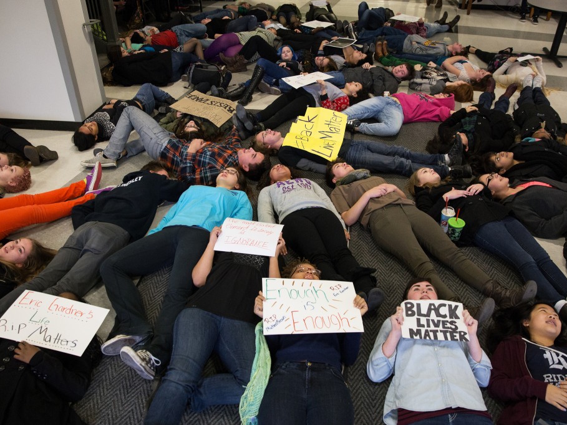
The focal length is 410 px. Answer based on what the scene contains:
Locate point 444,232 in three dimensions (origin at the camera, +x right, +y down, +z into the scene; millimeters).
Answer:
(940, 118, 2380)

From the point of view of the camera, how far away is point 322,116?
344 centimetres

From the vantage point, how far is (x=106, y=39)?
16.4ft

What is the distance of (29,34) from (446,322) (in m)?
3.61

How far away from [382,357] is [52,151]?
298 centimetres

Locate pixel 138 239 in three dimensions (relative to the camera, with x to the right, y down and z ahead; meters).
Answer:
(-0.85, 0.16, 2.43)

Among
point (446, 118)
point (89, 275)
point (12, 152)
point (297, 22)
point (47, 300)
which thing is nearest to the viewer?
point (47, 300)

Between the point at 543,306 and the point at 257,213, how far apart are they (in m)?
1.66

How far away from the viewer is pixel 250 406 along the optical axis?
156 cm

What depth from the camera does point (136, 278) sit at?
90.6 inches

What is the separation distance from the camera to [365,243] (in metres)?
2.54

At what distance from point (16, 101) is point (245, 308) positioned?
309 centimetres

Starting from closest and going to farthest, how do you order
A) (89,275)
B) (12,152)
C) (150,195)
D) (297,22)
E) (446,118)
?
(89,275) → (150,195) → (12,152) → (446,118) → (297,22)

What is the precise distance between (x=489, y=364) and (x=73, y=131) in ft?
12.0

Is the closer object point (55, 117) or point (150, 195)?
point (150, 195)

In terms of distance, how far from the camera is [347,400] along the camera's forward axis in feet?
5.03

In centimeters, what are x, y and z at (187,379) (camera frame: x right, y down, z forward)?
(-38, 66, 164)

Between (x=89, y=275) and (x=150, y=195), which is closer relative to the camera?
(x=89, y=275)

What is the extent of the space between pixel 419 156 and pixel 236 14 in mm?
4484

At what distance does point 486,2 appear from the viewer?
794cm

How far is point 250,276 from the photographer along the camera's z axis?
1.94m

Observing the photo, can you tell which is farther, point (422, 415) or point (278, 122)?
point (278, 122)

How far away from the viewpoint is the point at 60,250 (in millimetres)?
2284
